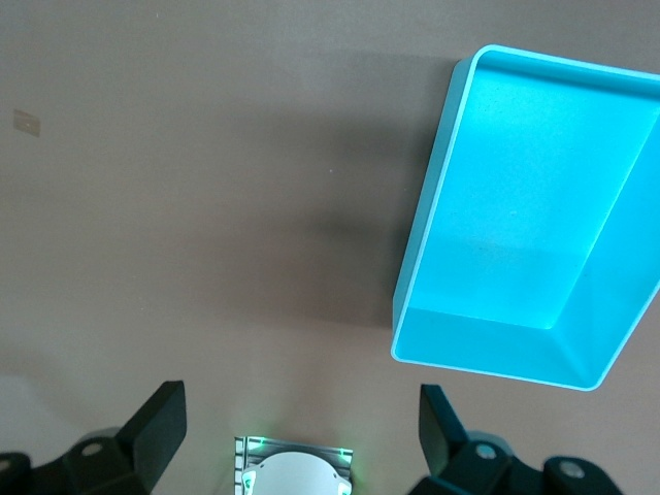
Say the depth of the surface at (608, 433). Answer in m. 0.611
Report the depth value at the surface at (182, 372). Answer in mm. 603
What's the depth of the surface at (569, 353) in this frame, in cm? 48.7
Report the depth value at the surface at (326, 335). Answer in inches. 22.0
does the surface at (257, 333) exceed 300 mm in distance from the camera yes
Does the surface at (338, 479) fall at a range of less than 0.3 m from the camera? no
